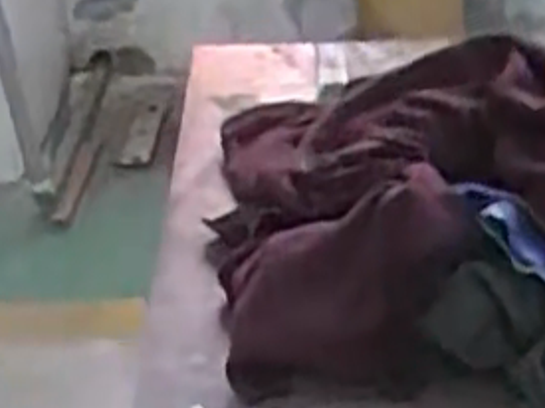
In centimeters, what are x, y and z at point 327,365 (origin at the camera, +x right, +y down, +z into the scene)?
(2.8, 8.2, 58.6)

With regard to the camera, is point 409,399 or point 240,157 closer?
point 409,399

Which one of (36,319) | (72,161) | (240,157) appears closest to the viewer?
(240,157)

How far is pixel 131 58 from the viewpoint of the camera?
216.0 cm

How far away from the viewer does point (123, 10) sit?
2.289 metres

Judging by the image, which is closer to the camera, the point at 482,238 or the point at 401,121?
the point at 482,238

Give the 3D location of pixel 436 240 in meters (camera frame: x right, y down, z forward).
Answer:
(0.083, 0.019, 0.579)

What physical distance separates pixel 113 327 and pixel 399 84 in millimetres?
958

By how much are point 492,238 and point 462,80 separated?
13.7 cm

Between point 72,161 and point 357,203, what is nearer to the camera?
point 357,203

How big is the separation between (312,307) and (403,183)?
85mm

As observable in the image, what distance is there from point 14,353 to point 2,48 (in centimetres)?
45.0

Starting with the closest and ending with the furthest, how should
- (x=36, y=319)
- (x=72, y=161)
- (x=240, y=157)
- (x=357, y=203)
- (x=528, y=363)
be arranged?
(x=528, y=363) < (x=357, y=203) < (x=240, y=157) < (x=36, y=319) < (x=72, y=161)

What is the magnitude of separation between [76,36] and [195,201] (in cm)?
172.7

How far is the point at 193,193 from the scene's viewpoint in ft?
2.633

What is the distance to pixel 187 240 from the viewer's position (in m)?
0.736

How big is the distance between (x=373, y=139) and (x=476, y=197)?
7.3cm

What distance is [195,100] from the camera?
2.931 feet

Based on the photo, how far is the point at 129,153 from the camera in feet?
7.676

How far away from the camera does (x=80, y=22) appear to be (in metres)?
2.383

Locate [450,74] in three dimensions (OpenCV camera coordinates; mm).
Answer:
(107, -78, 687)

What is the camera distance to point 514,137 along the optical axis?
62.0 centimetres

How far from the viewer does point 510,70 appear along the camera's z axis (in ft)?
2.091
